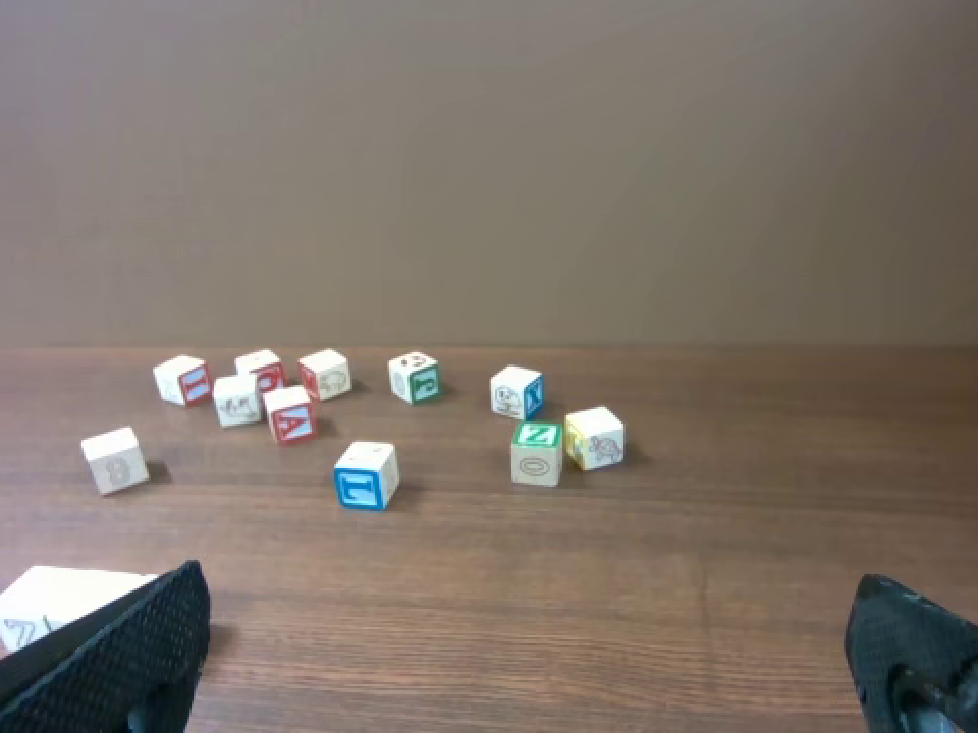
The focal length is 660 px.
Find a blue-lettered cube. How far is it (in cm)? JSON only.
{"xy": [520, 383], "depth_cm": 50.7}
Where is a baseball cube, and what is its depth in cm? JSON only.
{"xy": [113, 450], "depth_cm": 43.7}
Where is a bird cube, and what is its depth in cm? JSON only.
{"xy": [365, 475], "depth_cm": 40.9}
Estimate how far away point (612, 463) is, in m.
0.453
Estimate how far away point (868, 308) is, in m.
0.609
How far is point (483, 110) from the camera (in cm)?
55.5
